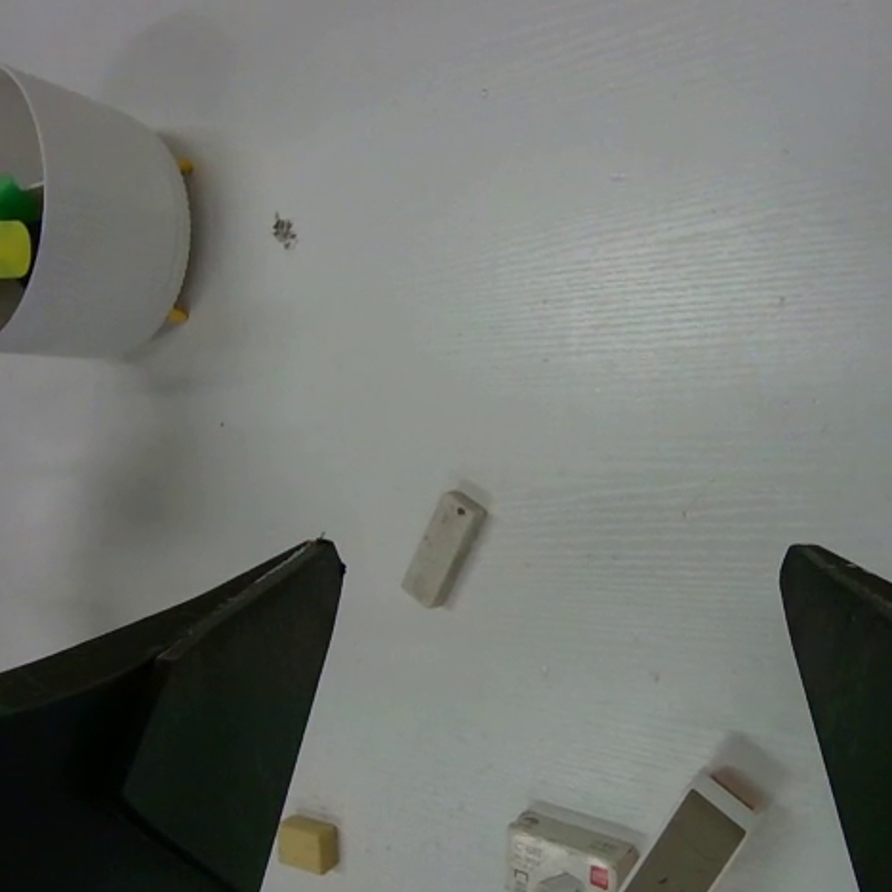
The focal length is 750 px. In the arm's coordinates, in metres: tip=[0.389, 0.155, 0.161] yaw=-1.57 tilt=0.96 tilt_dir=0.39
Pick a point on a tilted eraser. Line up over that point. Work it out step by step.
Tilted eraser: at (687, 851)
Going straight down, the gripper lands at: (758, 508)
Gap right in the picture ≈ -0.019 m
Gap up in the picture ≈ -0.121 m
Picture right, in the arm's axes = (cos(yaw), sin(yaw)) = (cos(-1.57), sin(-1.57)) = (0.001, -1.000)
Picture up, in the arm's axes = (-sin(yaw), cos(yaw)) = (1.000, 0.001)
Move = gap right * picture right + gap up * picture up = -0.019 * (0.001, -1.000) + (-0.121) * (1.000, 0.001) = (-0.121, 0.019) m
Goal = tip + move = (0.389, 0.155) + (-0.121, 0.019) = (0.268, 0.174) m
Length of the move = sqrt((-0.121)^2 + 0.019^2) = 0.122 m
Lined up before the move (within 0.02 m)? 0.122 >= 0.02, so no
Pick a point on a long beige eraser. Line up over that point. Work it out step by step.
Long beige eraser: at (443, 547)
Going straight down, the gripper lands at: (758, 508)
Gap right in the picture ≈ -0.142 m
Gap up in the picture ≈ -0.020 m
Picture right, in the arm's axes = (cos(yaw), sin(yaw)) = (cos(-1.57), sin(-1.57)) = (0.001, -1.000)
Picture up, in the arm's axes = (-sin(yaw), cos(yaw)) = (1.000, 0.001)
Move = gap right * picture right + gap up * picture up = -0.142 * (0.001, -1.000) + (-0.020) * (1.000, 0.001) = (-0.020, 0.142) m
Goal = tip + move = (0.389, 0.155) + (-0.020, 0.142) = (0.369, 0.297) m
Length of the move = sqrt((-0.020)^2 + 0.142^2) = 0.143 m
Lined up before the move (within 0.02 m)? 0.143 >= 0.02, so no
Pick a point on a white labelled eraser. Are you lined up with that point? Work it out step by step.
White labelled eraser: at (572, 858)
Going straight down, the gripper lands at: (758, 508)
Gap right in the picture ≈ -0.075 m
Gap up in the picture ≈ -0.146 m
Picture right, in the arm's axes = (cos(yaw), sin(yaw)) = (cos(-1.57), sin(-1.57)) = (0.001, -1.000)
Picture up, in the arm's axes = (-sin(yaw), cos(yaw)) = (1.000, 0.001)
Move = gap right * picture right + gap up * picture up = -0.075 * (0.001, -1.000) + (-0.146) * (1.000, 0.001) = (-0.146, 0.075) m
Goal = tip + move = (0.389, 0.155) + (-0.146, 0.075) = (0.243, 0.230) m
Length of the move = sqrt((-0.146)^2 + 0.075^2) = 0.164 m
Lined up (within 0.02 m)? 0.164 >= 0.02, so no
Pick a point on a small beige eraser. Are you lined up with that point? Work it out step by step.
Small beige eraser: at (307, 843)
Going straight down, the gripper lands at: (758, 508)
Gap right in the picture ≈ -0.235 m
Gap up in the picture ≈ -0.181 m
Picture right, in the arm's axes = (cos(yaw), sin(yaw)) = (cos(-1.57), sin(-1.57)) = (0.001, -1.000)
Picture up, in the arm's axes = (-sin(yaw), cos(yaw)) = (1.000, 0.001)
Move = gap right * picture right + gap up * picture up = -0.235 * (0.001, -1.000) + (-0.181) * (1.000, 0.001) = (-0.181, 0.235) m
Goal = tip + move = (0.389, 0.155) + (-0.181, 0.235) = (0.208, 0.390) m
Length of the move = sqrt((-0.181)^2 + 0.235^2) = 0.297 m
Lined up (within 0.02 m)? 0.297 >= 0.02, so no
